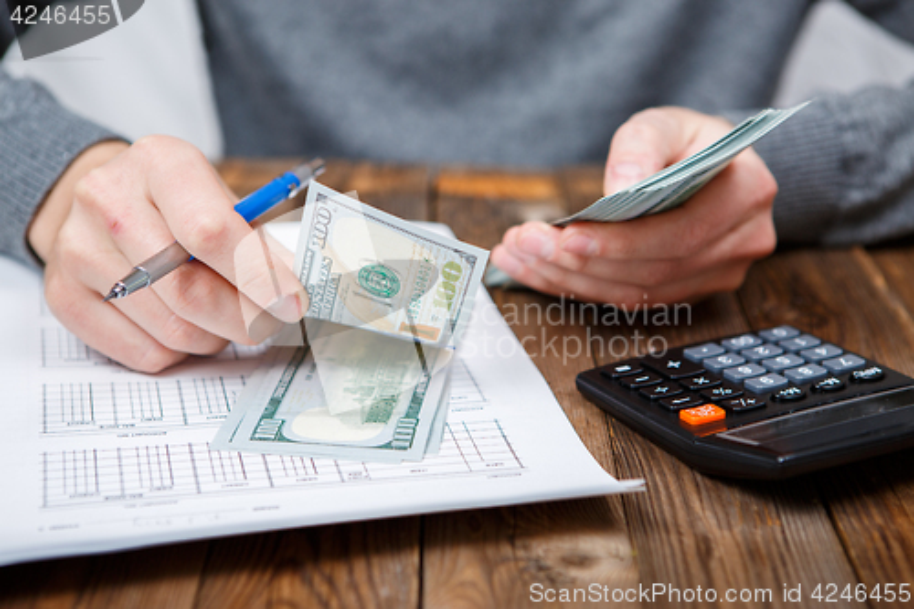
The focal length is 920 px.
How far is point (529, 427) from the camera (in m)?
0.341
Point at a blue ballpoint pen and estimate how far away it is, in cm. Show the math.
Location: (242, 209)
Edges: (105, 300), (322, 161)
Span in the image = √((322 - 105)² + (300 - 161)²) = 258 px
Physical span ≈ 10.5 cm
Distance = focal length × physical span / span in the image = 920 × 10.5 / 258 = 37.4 cm
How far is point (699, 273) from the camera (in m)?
0.446
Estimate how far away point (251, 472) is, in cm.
30.6
